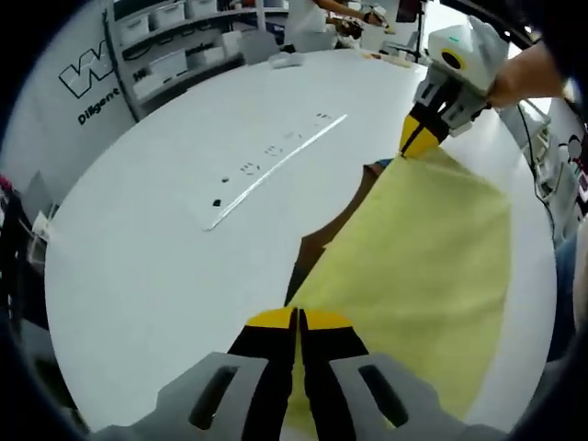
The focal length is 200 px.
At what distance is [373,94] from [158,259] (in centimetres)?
52.0

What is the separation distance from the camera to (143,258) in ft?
0.534

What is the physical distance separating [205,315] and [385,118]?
1.273ft

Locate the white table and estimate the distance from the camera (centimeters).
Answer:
[138, 257], 16.3 centimeters

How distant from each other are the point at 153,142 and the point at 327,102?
37.4cm

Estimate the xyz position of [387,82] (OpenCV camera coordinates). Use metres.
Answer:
(0.284, -0.438, 0.459)

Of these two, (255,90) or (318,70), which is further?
(318,70)

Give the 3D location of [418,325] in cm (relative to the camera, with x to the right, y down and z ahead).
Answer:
(9.4, 8.2, 11.4)

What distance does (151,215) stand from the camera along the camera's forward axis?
19.6 cm

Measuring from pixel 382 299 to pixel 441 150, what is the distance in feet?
0.809

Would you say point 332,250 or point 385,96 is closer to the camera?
point 332,250

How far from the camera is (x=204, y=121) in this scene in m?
0.323

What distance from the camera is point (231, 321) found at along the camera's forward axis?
0.432 feet

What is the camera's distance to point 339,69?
531 millimetres

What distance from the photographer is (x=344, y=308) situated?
124mm

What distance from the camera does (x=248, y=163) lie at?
23.1 centimetres

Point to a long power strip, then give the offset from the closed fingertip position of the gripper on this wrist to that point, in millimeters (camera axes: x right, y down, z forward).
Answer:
(276, 165), offset (-24, -115, 102)

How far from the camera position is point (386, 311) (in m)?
0.122

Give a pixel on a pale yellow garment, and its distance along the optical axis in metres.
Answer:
(423,257), 0.145 metres

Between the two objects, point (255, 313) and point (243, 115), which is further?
point (243, 115)
